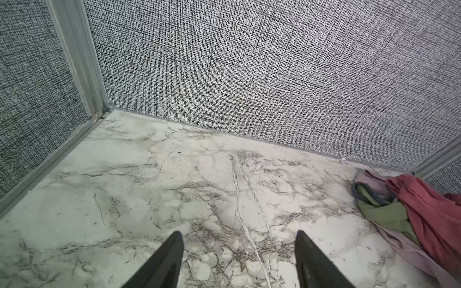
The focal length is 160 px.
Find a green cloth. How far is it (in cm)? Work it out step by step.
Location: (389, 215)
Edges: (383, 226), (396, 199)
Apparent span = √((396 - 383)² + (226 - 199)²) = 30 px
Actual span ≈ 7.0 cm
Depth = focal length × actual span / apparent span = 160 × 7.0 / 30 = 37.3 cm
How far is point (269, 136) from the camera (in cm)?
56.2
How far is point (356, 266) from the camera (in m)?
0.322
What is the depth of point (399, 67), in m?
0.435
